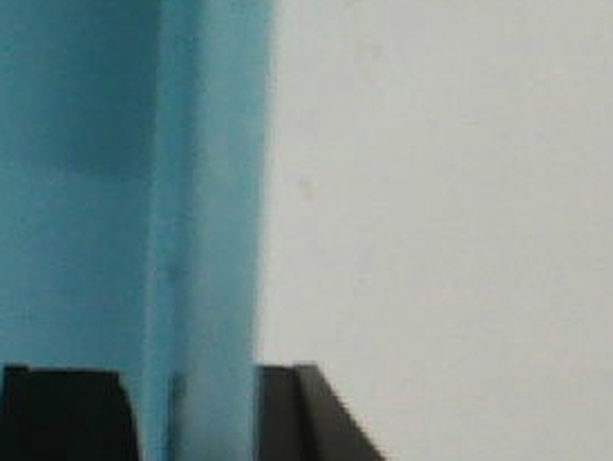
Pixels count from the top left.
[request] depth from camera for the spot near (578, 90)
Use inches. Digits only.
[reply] 8.5
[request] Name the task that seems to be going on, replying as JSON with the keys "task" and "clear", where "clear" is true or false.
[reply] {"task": "unknown", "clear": false}
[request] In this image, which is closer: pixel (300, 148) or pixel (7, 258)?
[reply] pixel (7, 258)
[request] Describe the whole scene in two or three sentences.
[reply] A blurry close-up shows a blue object with an upright edge or ridge on the left and a plain, pale greyish-white surface on the right. Dark shapes, probably the gripper's fingers, poke in along the bottom edge on either side of the blue ridge.
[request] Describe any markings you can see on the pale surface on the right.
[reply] It is mostly plain, with a few faint, blurry brownish specks.
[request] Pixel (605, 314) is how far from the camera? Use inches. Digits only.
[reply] 8.7
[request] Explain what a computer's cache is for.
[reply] A cache keeps recently or often used data in fast storage so that it can be fetched again more quickly.
